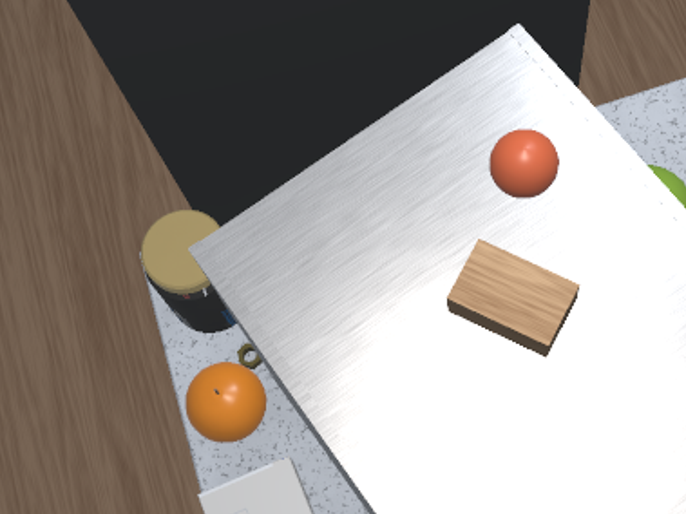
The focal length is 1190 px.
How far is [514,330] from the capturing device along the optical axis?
0.644m

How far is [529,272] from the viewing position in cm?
65.5

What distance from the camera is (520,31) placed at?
0.736 meters

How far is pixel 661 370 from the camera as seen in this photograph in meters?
0.650

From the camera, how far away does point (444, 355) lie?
26.31 inches

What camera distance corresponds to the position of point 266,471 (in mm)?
956

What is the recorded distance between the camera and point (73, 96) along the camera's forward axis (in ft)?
6.222

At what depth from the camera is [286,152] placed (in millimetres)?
1607

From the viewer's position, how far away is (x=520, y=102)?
72.0 centimetres
